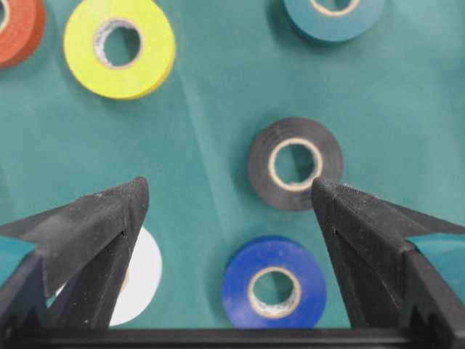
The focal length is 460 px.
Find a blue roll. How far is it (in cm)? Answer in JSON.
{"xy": [270, 254], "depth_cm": 32.7}
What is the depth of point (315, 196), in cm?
16.3
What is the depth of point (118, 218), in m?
0.133
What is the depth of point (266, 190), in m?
0.323
